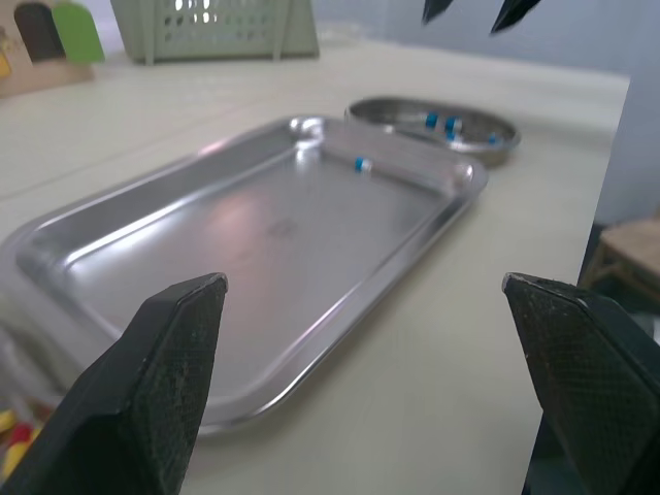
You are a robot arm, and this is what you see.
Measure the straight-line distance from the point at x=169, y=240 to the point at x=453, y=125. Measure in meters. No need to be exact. The distance is about 0.32 meters.
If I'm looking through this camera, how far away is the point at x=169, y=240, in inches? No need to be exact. 11 inches, roughly.
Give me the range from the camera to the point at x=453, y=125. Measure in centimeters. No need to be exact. 44 centimeters from the camera.
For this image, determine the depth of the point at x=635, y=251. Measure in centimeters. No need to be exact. About 88 centimeters from the camera.
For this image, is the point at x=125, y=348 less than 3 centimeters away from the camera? Nope
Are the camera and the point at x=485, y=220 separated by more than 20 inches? Nope
